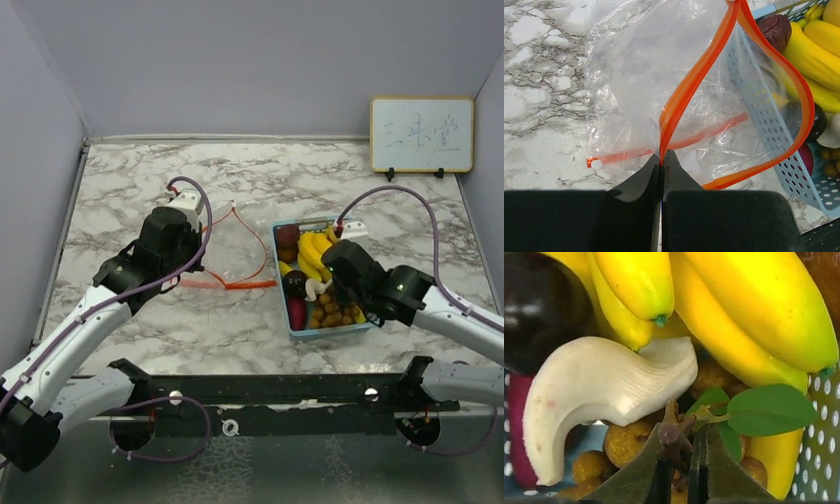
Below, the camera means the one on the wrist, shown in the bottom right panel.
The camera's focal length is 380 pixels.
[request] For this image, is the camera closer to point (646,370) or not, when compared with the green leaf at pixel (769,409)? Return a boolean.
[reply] false
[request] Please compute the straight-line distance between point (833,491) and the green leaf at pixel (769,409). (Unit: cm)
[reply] 7.0
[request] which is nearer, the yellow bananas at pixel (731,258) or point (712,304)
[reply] yellow bananas at pixel (731,258)
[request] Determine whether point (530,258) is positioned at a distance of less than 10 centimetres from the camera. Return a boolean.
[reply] false
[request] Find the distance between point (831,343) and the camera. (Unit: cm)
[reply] 15.3
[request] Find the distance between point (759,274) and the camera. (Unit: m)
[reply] 0.140
